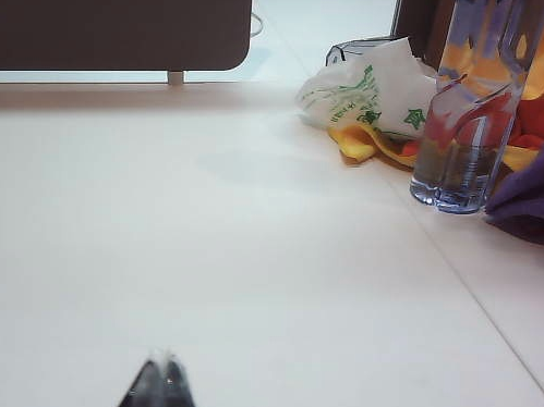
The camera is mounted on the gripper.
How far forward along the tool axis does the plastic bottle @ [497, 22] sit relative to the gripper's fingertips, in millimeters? Approx. 270 mm
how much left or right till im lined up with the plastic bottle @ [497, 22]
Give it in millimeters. Right: 210 mm
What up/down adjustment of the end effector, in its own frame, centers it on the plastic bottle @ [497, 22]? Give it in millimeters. Up: 43 mm
